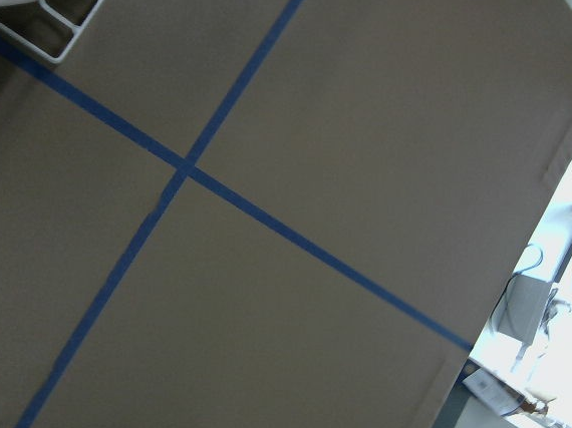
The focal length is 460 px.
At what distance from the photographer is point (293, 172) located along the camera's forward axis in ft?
1.34

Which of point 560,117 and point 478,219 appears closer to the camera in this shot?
point 478,219

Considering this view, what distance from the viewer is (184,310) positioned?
0.38 metres

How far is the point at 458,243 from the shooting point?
1.667 feet

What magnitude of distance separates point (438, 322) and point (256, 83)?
0.32 metres

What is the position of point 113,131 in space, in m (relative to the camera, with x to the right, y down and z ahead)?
(-0.127, -0.061, 0.338)

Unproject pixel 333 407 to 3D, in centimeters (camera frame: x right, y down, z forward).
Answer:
(4.7, 19.3, 46.8)

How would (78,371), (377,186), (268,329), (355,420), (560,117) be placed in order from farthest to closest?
(560,117) > (355,420) > (377,186) > (268,329) > (78,371)

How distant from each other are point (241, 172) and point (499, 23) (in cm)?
32.3

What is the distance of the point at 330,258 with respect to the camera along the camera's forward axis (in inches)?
17.29

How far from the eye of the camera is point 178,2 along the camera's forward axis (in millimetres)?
342

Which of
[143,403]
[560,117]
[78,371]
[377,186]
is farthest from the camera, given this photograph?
[560,117]

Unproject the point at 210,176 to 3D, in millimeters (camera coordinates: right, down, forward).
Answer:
(-62, -30, 375)

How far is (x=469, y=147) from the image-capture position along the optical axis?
49.4 cm

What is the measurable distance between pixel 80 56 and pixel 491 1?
0.40 meters

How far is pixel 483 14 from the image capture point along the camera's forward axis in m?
0.47

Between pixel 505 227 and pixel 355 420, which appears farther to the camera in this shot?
pixel 505 227

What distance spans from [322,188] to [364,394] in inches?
8.75

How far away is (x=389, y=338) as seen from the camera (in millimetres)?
487

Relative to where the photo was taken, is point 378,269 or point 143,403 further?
point 378,269

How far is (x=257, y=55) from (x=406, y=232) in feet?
0.76

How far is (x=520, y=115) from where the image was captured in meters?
0.52

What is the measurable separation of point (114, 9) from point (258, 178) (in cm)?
16.7
